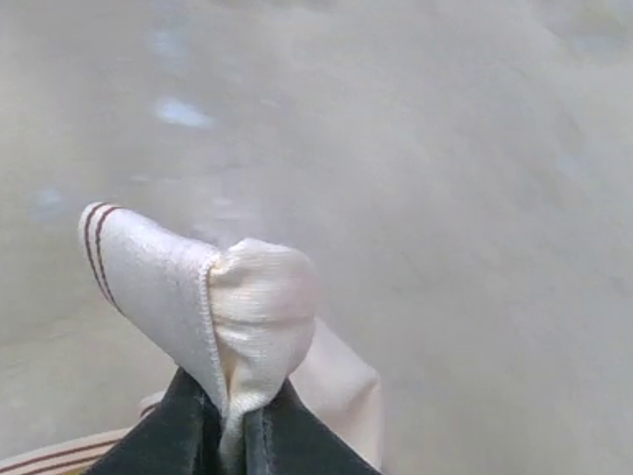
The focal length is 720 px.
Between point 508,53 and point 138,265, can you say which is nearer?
point 138,265

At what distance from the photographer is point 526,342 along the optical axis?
273 millimetres

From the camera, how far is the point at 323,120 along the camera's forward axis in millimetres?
306

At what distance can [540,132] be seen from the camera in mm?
303

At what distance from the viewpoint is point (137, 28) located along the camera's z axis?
1.064 feet

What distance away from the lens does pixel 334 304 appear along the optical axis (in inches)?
10.97

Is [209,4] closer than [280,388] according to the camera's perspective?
No

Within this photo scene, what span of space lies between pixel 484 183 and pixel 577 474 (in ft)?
0.377

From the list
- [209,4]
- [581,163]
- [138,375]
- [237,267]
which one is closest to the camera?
[237,267]

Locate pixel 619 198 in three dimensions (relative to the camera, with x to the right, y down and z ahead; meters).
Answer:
(0.116, -0.015, 0.293)

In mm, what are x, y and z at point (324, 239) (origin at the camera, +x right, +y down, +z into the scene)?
(2, 1, 288)

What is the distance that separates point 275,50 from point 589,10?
0.440ft

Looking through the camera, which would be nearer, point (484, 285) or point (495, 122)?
point (484, 285)

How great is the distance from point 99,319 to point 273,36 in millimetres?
145

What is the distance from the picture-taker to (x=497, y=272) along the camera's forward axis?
0.283 metres

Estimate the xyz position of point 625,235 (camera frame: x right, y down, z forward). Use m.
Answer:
(0.117, 0.000, 0.287)

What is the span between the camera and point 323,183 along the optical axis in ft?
0.973

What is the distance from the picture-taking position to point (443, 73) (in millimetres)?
313

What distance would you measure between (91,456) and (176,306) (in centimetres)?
18.1

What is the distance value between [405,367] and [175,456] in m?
0.194

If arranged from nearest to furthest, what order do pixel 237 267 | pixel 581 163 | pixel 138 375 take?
pixel 237 267 < pixel 138 375 < pixel 581 163

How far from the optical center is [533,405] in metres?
0.265

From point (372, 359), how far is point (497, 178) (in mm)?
89
